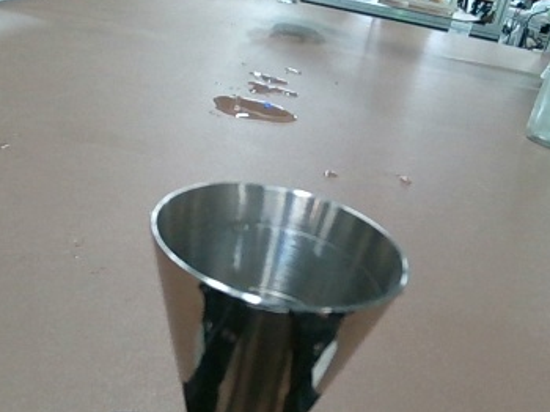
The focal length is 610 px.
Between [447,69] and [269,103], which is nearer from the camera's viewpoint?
[269,103]

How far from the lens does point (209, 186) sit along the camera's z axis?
128 mm

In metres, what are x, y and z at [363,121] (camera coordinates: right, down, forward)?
(0.098, -0.092, 0.680)

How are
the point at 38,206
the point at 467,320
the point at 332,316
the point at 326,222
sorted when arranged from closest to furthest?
the point at 332,316 < the point at 326,222 < the point at 467,320 < the point at 38,206

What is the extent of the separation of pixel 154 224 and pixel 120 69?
2.042 ft

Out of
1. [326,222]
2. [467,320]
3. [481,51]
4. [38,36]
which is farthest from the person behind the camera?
[481,51]

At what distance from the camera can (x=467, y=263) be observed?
39.9 cm

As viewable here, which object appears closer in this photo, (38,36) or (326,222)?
(326,222)

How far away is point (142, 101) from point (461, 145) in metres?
0.340

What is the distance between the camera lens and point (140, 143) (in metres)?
0.484

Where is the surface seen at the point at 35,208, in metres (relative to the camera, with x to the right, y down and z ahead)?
(-0.140, 0.002, 0.354)

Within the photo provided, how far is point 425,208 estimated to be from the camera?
0.475 meters

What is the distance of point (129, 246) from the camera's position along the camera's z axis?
1.098 ft

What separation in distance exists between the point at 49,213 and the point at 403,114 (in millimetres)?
502

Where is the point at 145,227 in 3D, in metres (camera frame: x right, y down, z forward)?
(-0.076, 0.013, 0.358)

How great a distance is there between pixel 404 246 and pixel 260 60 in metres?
0.555

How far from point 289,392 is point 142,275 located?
0.711 feet

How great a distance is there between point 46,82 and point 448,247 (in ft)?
1.342

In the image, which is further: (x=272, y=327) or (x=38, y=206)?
(x=38, y=206)

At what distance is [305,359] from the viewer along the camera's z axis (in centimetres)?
10.0

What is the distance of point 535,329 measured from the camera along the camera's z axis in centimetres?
33.6

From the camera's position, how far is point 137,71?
0.699 meters

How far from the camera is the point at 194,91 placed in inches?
25.93
